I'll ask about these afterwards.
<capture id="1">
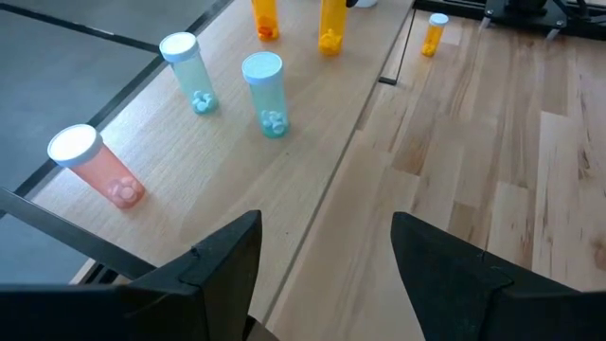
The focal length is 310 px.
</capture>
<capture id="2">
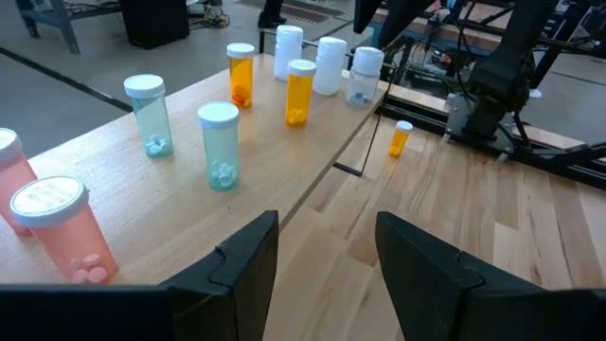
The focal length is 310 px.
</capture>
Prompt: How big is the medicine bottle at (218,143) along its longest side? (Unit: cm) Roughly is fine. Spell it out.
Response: six centimetres

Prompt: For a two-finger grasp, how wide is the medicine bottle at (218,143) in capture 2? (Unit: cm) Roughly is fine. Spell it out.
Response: two centimetres

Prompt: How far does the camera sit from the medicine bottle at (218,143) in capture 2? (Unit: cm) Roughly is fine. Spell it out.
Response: twenty-one centimetres

